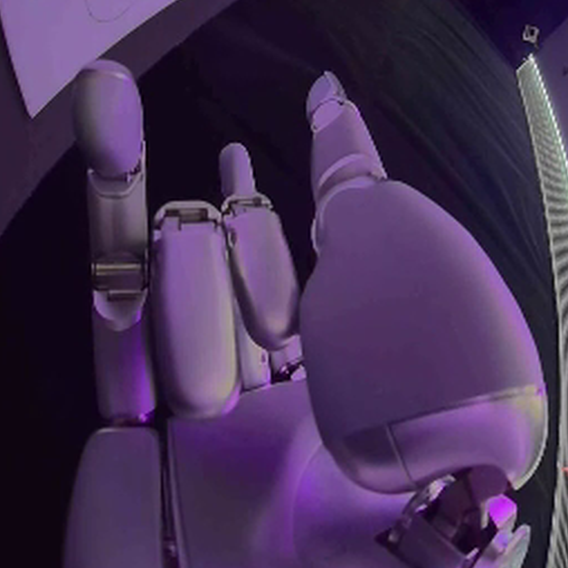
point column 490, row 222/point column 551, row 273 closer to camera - point column 490, row 222
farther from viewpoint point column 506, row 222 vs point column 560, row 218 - point column 560, row 218
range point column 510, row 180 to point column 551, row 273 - 2 ft
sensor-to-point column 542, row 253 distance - 5 ft
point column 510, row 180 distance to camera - 5 ft
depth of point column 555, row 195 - 5 ft
